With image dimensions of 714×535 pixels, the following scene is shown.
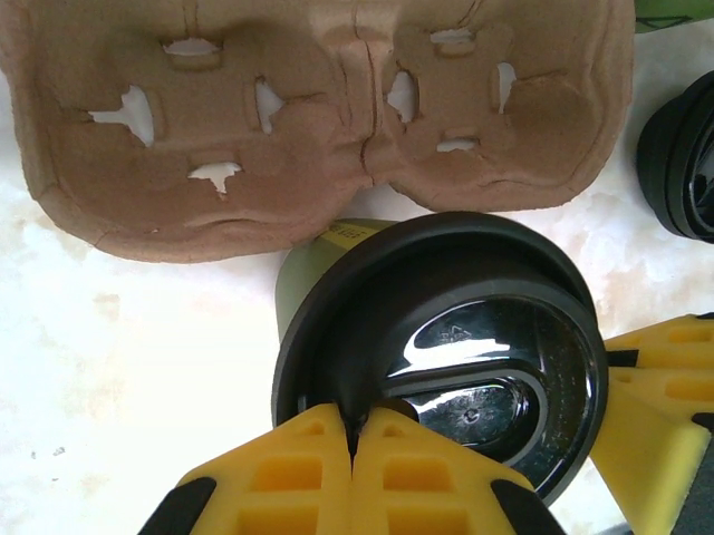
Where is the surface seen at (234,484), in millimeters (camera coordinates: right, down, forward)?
(-16, 31, 63)

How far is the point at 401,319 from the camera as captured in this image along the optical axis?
0.085 metres

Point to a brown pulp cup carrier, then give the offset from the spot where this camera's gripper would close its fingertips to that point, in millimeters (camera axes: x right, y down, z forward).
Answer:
(335, 112), offset (-6, -93, 67)

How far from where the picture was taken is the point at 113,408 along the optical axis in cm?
19.4

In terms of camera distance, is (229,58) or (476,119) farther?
(476,119)

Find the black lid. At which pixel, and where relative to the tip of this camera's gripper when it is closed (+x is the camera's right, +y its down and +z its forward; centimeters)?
[446,347], offset (2.0, -1.8, 0.1)

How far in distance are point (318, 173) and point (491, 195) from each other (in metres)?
0.067

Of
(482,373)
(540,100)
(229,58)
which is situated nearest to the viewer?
(482,373)

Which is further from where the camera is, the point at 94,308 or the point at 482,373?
the point at 94,308

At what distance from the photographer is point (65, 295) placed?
7.01 inches

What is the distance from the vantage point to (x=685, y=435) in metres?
0.086

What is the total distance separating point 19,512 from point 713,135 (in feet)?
1.243

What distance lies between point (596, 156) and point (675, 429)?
125 mm

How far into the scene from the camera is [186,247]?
0.463 ft

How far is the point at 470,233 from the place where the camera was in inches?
3.86

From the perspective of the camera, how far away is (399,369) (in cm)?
9.2

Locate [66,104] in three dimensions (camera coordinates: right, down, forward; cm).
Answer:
(-8.9, -5.2, 13.6)

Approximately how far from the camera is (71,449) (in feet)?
0.633

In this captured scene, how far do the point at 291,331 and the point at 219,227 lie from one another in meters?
0.063
